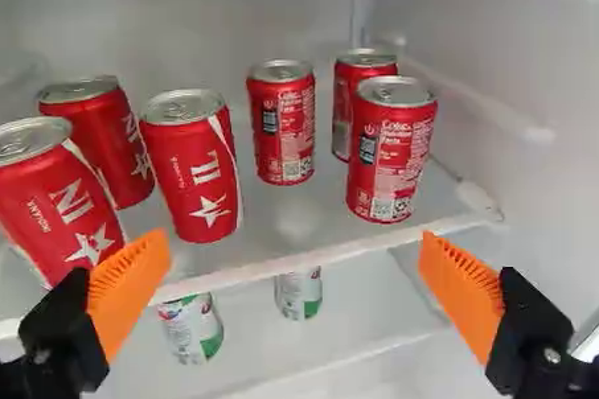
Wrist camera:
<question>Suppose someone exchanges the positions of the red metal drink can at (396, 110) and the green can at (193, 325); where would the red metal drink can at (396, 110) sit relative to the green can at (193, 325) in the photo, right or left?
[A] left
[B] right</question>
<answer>[A] left</answer>
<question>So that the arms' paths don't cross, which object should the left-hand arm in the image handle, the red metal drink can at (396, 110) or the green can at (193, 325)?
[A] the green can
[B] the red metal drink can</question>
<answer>[A] the green can</answer>
